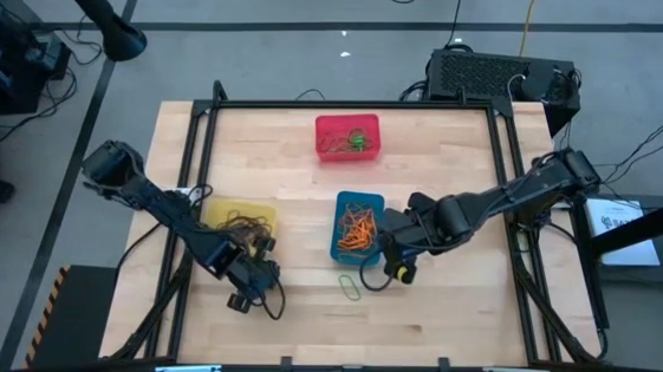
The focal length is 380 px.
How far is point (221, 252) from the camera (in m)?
0.752
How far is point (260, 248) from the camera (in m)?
0.906
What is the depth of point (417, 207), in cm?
79.3
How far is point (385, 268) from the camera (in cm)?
75.0
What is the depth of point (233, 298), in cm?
86.2
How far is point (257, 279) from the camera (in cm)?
75.6
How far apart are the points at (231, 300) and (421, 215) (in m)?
0.495
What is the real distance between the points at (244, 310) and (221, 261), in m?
0.137
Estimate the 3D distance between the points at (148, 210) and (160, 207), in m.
0.020
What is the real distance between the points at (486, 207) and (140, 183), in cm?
59.5
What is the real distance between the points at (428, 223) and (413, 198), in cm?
15.6
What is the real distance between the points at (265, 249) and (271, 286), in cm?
9.7
